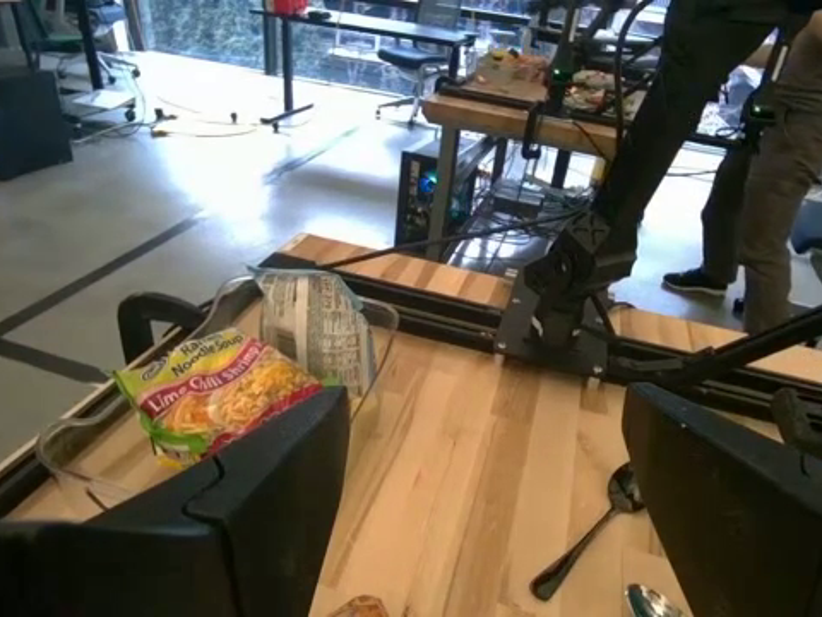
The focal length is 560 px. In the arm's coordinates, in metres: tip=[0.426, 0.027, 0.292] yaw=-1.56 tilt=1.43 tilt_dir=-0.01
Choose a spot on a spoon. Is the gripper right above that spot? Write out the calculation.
Spoon: pixel (625, 503)
Spot straight below the gripper: below the image
Error right in the image: about 0.177 m
Error up in the image: about 0.253 m
Image right, in the arm's axes = (cos(yaw), sin(yaw)) = (cos(-1.56), sin(-1.56)) = (0.011, -1.000)
Image up, in the arm's axes = (-sin(yaw), cos(yaw)) = (1.000, 0.011)
Move = error right * image right + error up * image up = 0.177 * (0.011, -1.000) + 0.253 * (1.000, 0.011) = (0.255, -0.174) m
Target = tip + move = (0.426, 0.027) + (0.255, -0.174) = (0.681, -0.147) m
Distance to move = sqrt(0.255^2 + (-0.174)^2) = 0.309 m
Lined up (within 0.02 m)? 0.309 >= 0.02, so no
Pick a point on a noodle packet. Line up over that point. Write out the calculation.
Noodle packet: pixel (223, 384)
Spot straight below the gripper: below the image
Error right in the image: about -0.157 m
Error up in the image: about 0.253 m
Image right, in the arm's axes = (cos(yaw), sin(yaw)) = (cos(-1.56), sin(-1.56)) = (0.011, -1.000)
Image up, in the arm's axes = (-sin(yaw), cos(yaw)) = (1.000, 0.011)
Move = error right * image right + error up * image up = -0.157 * (0.011, -1.000) + 0.253 * (1.000, 0.011) = (0.251, 0.160) m
Target = tip + move = (0.426, 0.027) + (0.251, 0.160) = (0.677, 0.187) m
Distance to move = sqrt(0.251^2 + 0.160^2) = 0.298 m
Lined up already (within 0.02 m)? 0.298 >= 0.02, so no
